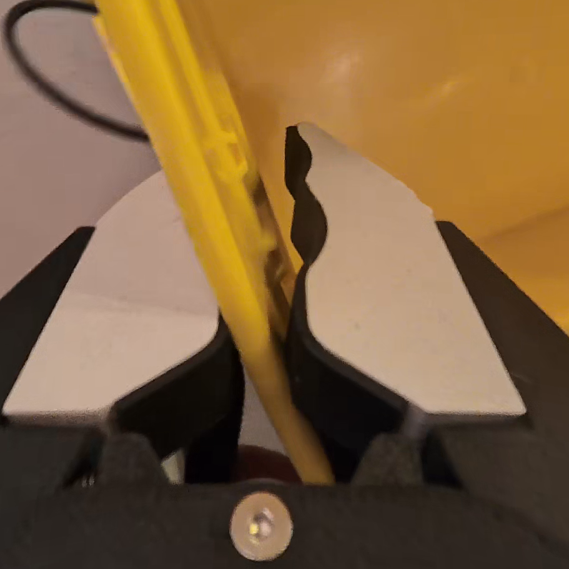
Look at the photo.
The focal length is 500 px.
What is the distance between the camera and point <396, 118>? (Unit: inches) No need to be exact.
6 inches
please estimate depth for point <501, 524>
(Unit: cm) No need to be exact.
6 centimeters
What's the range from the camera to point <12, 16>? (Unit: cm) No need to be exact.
40 centimeters
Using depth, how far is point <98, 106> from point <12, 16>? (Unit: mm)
132 millimeters
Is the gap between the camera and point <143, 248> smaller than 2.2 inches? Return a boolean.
false
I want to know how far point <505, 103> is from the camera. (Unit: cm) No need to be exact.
17 centimeters
